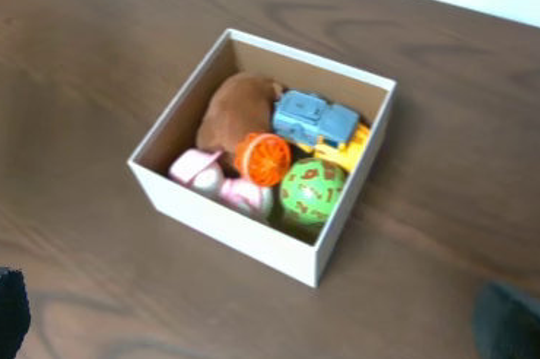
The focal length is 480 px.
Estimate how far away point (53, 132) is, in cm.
58.8
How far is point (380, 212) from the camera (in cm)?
48.2
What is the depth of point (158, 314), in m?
0.452
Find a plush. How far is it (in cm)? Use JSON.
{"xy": [238, 116], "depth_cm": 46.3}
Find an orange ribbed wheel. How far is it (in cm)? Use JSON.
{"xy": [264, 153], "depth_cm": 44.4}
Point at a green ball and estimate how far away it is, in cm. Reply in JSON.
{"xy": [313, 183], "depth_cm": 43.4}
